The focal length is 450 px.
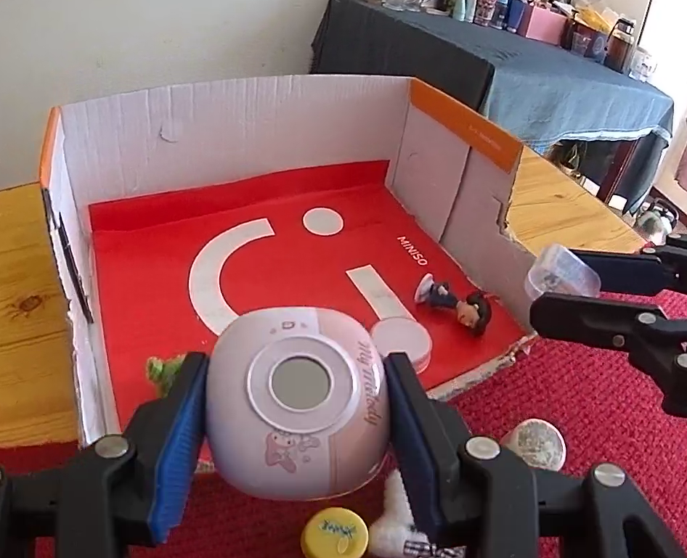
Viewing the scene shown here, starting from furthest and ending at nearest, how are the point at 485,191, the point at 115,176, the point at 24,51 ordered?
1. the point at 24,51
2. the point at 485,191
3. the point at 115,176

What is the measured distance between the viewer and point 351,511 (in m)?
0.188

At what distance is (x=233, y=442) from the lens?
0.093 m

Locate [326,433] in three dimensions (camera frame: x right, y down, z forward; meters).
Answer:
(-0.003, 0.034, 0.095)

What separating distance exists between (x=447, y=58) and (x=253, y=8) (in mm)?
619

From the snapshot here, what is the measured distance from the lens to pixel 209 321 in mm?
268

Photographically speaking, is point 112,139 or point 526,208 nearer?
point 112,139

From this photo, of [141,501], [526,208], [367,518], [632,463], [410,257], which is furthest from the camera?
[526,208]

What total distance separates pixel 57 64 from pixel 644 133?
192.0 cm

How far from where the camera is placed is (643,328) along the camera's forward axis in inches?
5.19

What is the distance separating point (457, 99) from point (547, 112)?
0.259 metres

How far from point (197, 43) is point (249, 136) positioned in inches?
39.68

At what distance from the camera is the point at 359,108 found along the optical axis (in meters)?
0.347

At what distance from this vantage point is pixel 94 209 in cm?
28.6

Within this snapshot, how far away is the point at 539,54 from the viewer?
1043 millimetres

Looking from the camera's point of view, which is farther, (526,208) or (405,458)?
(526,208)

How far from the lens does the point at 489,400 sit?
0.262 meters

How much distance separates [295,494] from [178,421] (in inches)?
1.25

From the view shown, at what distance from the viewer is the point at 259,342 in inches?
4.20

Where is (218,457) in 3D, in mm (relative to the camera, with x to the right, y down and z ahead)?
(-28, 42, 95)

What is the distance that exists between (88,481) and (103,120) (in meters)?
0.263

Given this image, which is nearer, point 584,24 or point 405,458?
point 405,458

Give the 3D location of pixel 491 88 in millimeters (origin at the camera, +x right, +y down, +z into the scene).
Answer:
(303, -372, 798)
